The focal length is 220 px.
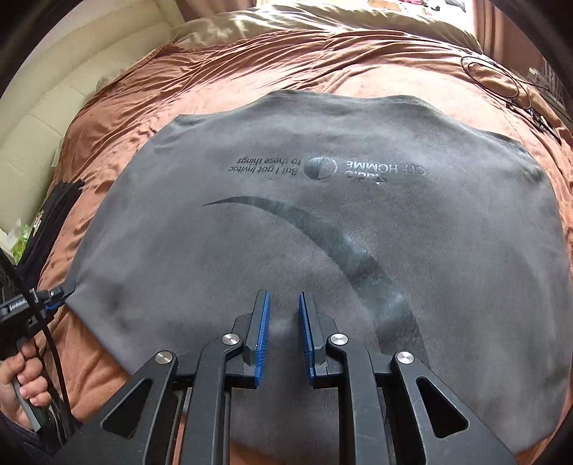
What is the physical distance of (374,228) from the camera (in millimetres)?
145

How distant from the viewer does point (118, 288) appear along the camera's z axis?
162mm

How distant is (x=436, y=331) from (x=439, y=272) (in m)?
0.04

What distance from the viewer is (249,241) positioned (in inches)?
6.36

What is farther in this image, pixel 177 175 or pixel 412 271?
pixel 177 175

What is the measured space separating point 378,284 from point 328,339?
0.06 meters

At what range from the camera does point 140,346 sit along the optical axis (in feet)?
0.45

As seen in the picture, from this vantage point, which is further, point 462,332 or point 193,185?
point 193,185

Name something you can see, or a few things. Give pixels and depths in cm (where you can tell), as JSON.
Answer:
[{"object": "cream headboard", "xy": [36, 118]}, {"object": "beige sheet", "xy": [286, 21]}, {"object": "grey T-shirt", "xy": [322, 222], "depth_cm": 15.7}, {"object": "thin black cable", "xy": [497, 75]}]

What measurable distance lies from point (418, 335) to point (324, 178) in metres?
0.13

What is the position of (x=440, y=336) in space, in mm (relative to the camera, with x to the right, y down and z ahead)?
(88, 54, 98)

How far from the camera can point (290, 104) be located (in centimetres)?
23.8

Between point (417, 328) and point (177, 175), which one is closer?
point (417, 328)

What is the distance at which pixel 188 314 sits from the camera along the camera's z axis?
142 millimetres

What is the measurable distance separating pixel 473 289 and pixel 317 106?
238 mm

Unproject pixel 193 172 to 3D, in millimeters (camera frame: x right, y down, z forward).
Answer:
(-97, -73, 216)

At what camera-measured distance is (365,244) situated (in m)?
0.14

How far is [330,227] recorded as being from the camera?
15.3cm
